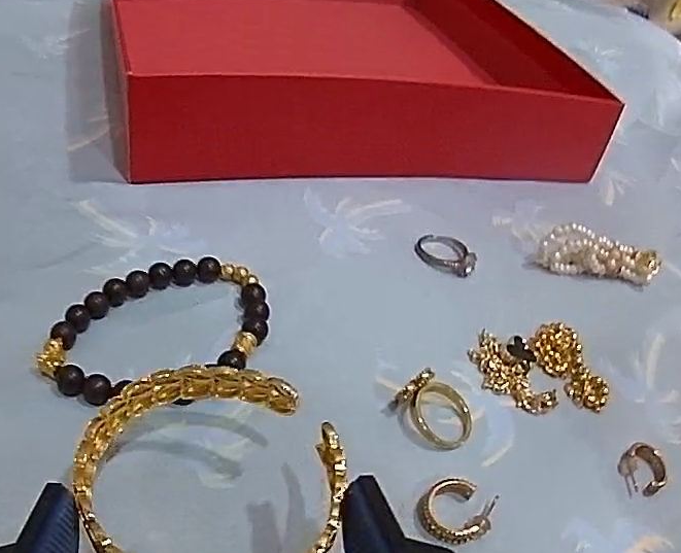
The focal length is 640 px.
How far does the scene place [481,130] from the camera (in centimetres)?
27.6

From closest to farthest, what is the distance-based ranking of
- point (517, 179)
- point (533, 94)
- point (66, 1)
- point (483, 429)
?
point (483, 429) → point (533, 94) → point (517, 179) → point (66, 1)

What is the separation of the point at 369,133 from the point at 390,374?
0.368ft

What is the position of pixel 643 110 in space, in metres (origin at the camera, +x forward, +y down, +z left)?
(0.445, -0.130, -0.242)

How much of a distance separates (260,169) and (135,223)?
2.32 inches

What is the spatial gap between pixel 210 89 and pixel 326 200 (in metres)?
0.065

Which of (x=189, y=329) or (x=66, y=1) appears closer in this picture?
(x=189, y=329)

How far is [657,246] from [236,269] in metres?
0.216

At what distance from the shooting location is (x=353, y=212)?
0.828ft

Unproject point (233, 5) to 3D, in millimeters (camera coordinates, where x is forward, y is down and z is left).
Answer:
(414, -192, 68)

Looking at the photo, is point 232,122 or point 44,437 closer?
point 44,437

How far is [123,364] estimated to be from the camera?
6.70 inches

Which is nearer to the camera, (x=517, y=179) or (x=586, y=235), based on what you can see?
(x=586, y=235)

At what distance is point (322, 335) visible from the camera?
7.75 inches

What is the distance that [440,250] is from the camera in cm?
24.6

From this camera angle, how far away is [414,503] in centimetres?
15.6

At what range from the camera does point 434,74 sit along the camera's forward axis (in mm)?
383

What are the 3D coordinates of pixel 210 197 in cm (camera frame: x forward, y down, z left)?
(24.3, -3.1, 5.0)

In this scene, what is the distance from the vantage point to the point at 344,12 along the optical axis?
43.8 centimetres

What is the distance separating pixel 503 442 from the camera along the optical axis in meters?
0.178

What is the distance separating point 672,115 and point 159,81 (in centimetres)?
42.8

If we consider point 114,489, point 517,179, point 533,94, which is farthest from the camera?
point 517,179

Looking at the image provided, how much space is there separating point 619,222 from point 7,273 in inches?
10.92
